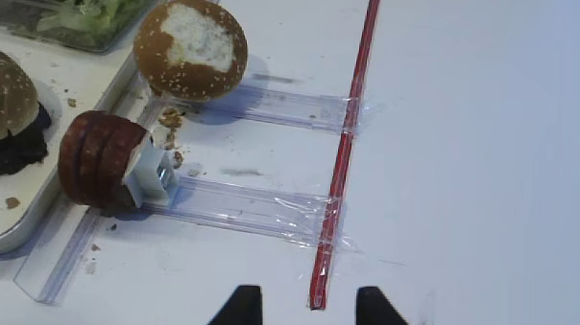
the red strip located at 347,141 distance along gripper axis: 0.273 m
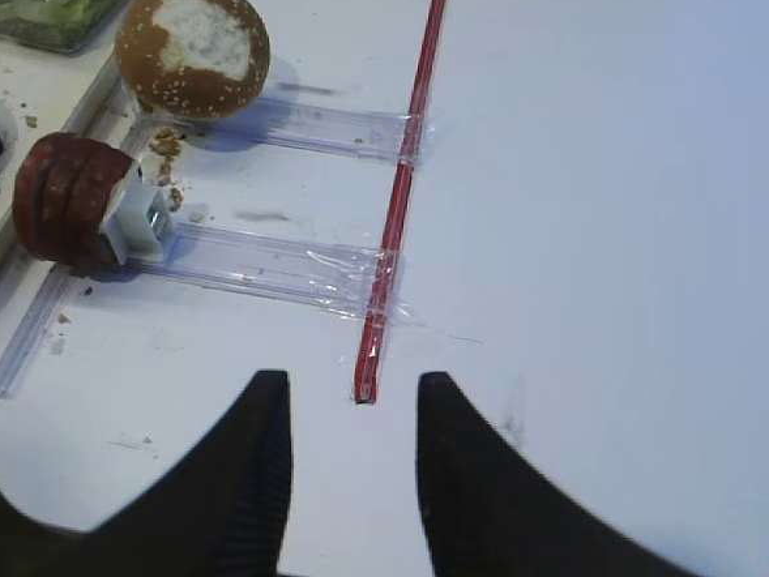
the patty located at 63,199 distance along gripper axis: 0.183 m
